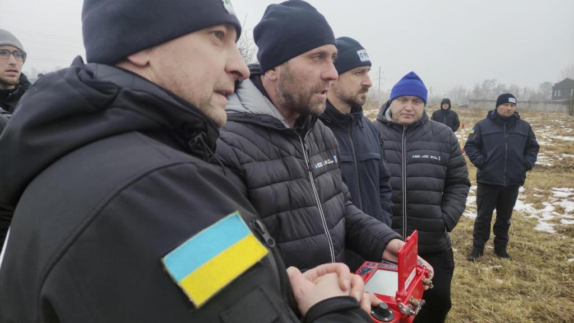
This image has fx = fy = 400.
Compare the depth of the man wearing dark beanie @ <357, 132> and the jacket zipper @ <317, 197>. Which is farther?
The man wearing dark beanie.
Depth reading at the red plastic casing?
Approx. 1.05 metres.
I'd like to know the distance between the man wearing dark beanie @ <357, 132> and the red plastic casing @ <404, 277>.
Approx. 0.91 metres.
Estimate the camera's range to the black puffer jacket @ <295, 183>.
Approx. 1.24 metres.
